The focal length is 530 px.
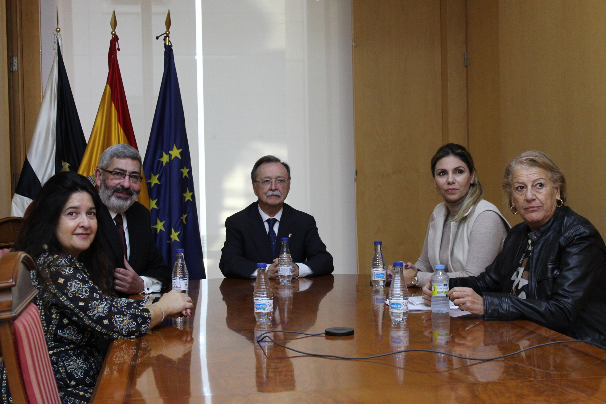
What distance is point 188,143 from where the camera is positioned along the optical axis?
4.63 m

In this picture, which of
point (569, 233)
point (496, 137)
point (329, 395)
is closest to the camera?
point (329, 395)

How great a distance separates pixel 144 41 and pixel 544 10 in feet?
10.8

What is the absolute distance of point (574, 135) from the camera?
3.34 metres

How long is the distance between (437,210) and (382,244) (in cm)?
201

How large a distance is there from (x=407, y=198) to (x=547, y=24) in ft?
6.35

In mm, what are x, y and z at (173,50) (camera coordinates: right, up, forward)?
(-1200, 1401, 4869)

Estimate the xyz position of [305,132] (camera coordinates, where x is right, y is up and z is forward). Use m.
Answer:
(0.02, 0.66, 4.99)

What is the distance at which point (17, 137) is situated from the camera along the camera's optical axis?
4.30 meters

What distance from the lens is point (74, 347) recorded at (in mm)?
1830

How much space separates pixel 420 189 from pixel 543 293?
3011mm

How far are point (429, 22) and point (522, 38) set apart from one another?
1.22 meters

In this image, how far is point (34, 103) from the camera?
4.38m

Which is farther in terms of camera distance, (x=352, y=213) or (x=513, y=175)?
(x=352, y=213)

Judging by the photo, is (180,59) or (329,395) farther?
(180,59)

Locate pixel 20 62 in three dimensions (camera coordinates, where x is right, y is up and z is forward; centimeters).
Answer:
(-234, 115, 434)

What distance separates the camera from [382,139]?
16.3ft

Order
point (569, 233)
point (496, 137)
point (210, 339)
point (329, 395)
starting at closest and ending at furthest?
point (329, 395) < point (210, 339) < point (569, 233) < point (496, 137)

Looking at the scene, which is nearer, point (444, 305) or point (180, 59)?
point (444, 305)

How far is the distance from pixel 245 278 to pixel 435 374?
1.89 m

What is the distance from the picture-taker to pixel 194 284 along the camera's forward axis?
293 cm

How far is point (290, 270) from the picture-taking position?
9.10 feet

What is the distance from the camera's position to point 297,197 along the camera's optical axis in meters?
4.99
